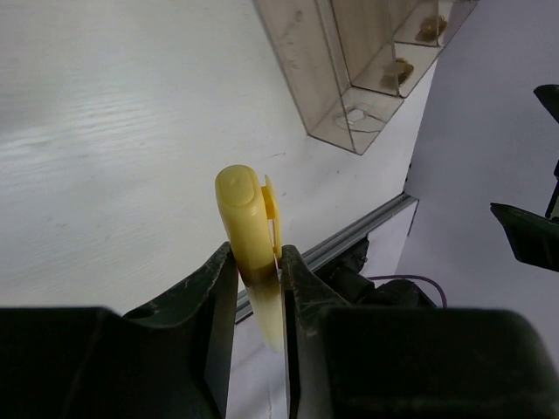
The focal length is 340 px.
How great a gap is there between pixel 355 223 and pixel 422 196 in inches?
9.07

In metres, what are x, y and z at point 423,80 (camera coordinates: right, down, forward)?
(0.230, -0.203, 0.522)

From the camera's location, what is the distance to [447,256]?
71.0 cm

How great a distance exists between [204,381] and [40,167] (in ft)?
0.58

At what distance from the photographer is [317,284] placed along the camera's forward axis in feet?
0.31

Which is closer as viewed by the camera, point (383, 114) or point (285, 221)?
point (383, 114)

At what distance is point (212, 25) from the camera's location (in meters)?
0.24

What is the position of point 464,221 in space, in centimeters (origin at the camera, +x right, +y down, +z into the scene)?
(37.0, 1.6, 65.8)

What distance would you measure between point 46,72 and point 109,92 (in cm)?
3.4

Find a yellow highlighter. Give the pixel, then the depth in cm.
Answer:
(249,236), 11.0 cm

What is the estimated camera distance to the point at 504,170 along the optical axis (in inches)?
22.73

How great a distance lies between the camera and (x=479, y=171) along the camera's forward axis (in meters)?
0.60

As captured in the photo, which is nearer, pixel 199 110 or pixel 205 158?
pixel 199 110

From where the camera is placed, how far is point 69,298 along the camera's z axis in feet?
0.80

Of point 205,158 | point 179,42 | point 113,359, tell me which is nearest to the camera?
point 113,359

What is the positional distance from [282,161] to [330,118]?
2.88 inches

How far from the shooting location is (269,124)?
31.9 centimetres

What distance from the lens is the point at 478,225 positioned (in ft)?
2.11
